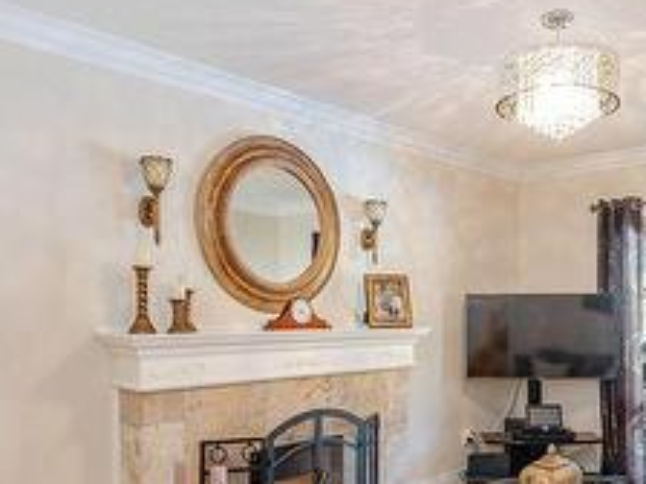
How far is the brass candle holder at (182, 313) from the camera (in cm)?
324.2
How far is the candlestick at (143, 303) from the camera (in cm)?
314.3
